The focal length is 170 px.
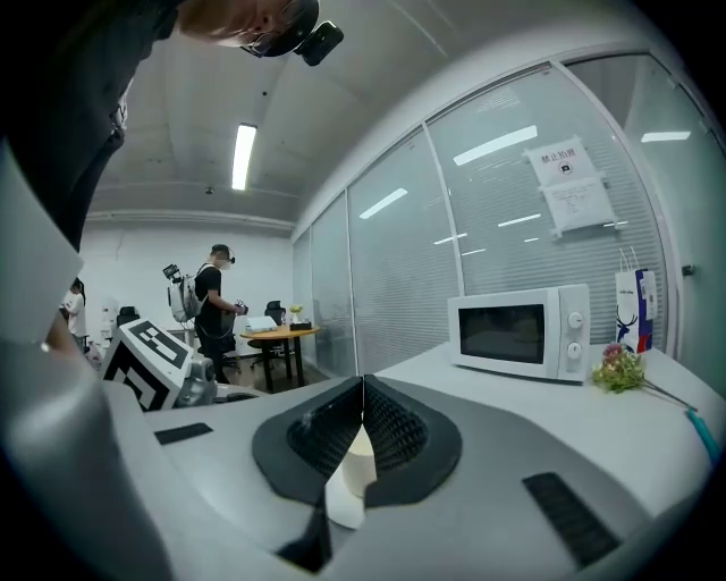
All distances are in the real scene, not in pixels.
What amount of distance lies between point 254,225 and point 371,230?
2.62 metres

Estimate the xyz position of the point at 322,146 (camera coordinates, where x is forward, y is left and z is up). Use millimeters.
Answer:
(2187, 653, 2285)

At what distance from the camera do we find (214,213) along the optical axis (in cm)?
219.7

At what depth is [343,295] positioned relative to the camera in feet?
5.92

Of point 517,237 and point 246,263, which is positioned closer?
point 517,237

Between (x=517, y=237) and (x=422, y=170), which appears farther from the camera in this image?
(x=422, y=170)

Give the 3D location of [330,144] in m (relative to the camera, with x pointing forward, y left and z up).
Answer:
(2.115, 0.511, 2.246)

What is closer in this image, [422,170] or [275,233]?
[422,170]

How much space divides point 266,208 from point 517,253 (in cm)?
400.3

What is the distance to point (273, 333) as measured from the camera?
170.4cm

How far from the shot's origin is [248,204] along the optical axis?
9.391 ft

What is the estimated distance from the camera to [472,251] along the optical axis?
81.0 centimetres

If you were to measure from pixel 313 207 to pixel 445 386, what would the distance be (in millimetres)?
2796

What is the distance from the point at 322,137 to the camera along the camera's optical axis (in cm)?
202.0

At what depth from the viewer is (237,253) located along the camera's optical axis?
2751 mm

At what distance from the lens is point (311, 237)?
8.276 ft

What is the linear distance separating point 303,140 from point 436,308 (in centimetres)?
293.2

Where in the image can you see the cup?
(356, 456)
